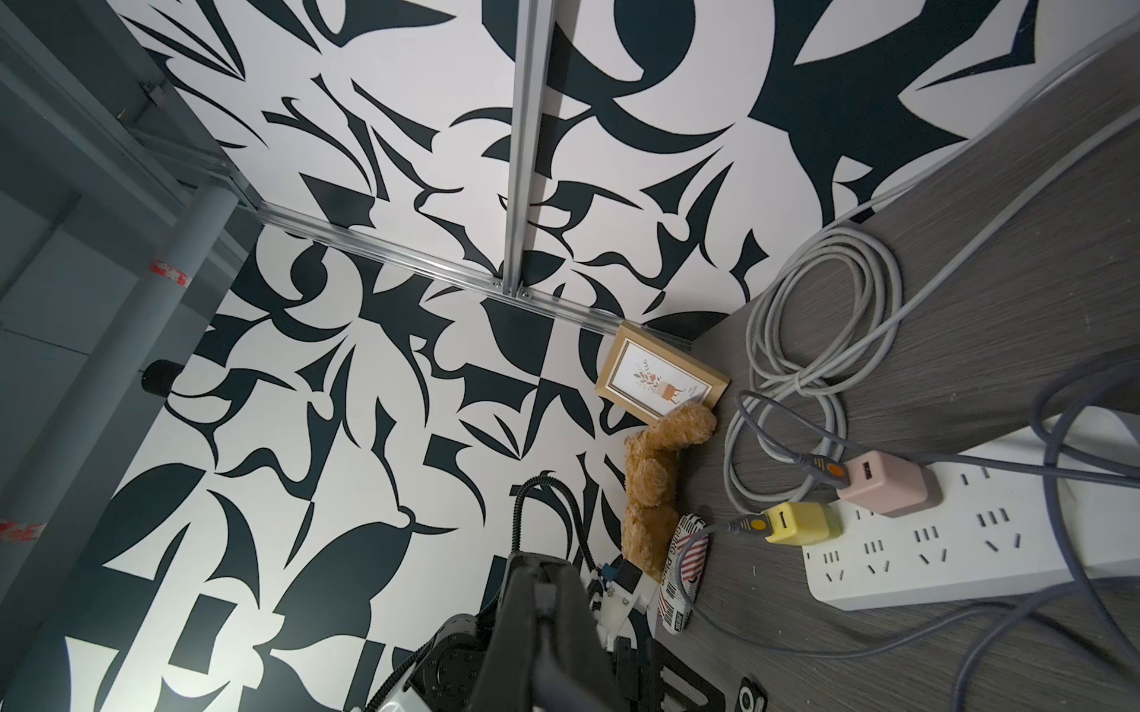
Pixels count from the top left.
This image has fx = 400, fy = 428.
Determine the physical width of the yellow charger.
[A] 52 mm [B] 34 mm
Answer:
B
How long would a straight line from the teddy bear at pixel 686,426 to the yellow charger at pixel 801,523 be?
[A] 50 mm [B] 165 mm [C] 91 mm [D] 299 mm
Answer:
D
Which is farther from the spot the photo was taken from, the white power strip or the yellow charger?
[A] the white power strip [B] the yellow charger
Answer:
B
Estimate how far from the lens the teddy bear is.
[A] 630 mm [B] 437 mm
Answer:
A
